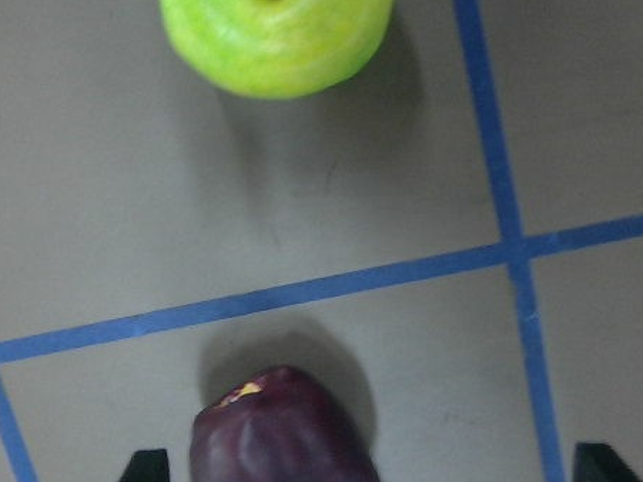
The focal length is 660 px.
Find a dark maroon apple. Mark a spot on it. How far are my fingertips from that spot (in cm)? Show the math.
Where the fingertips would meet: at (367, 460), depth ≈ 16.0 cm
Dark maroon apple: at (285, 478), depth ≈ 24.4 cm
Ahead = object depth - fingertip depth = 24.4 - 16.0 = 8.4 cm
Right of the fingertips ≈ -2.4 cm
Down from the fingertips ≈ 3.7 cm
Distance = √(ahead² + right² + down²) = √(8.4² + (-2.4)² + 3.7²) = 9.5 cm
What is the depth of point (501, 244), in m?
0.285
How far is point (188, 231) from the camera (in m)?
0.283
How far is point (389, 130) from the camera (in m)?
0.274
